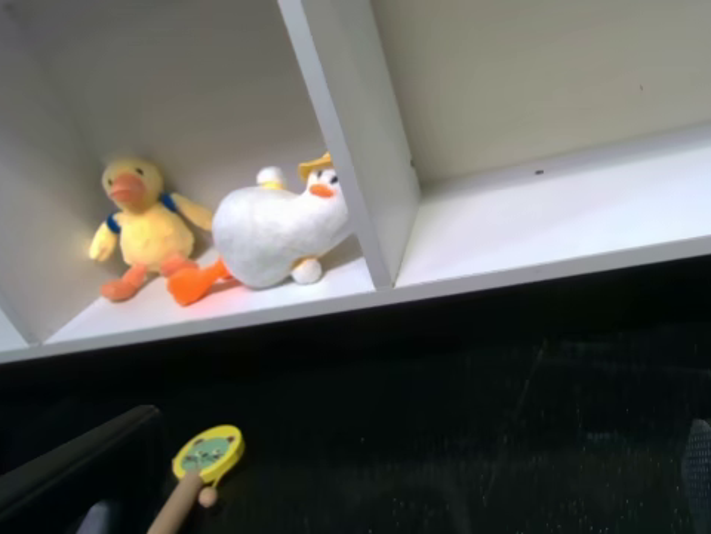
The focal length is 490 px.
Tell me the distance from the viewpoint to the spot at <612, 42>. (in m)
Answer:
0.387
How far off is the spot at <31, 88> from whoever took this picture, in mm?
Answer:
456
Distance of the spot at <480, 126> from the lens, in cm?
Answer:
44.3
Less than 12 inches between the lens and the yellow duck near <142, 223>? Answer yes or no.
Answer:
no
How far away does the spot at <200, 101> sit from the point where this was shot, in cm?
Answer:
45.7
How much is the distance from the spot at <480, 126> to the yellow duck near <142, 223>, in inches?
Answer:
12.8
